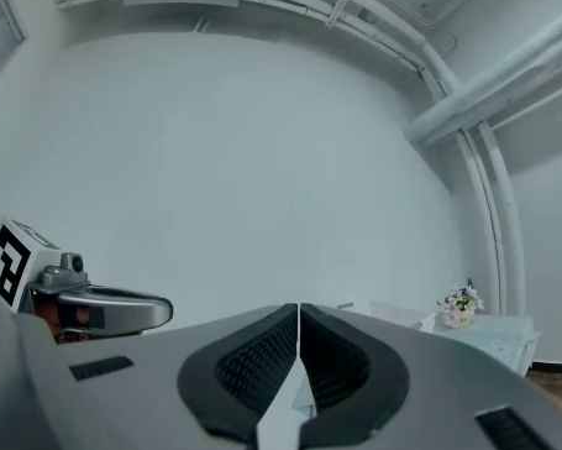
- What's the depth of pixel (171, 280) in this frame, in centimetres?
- 63 cm
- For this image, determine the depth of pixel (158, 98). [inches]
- 28 in
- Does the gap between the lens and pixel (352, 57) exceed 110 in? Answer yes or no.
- No
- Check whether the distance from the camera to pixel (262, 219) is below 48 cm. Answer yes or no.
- No
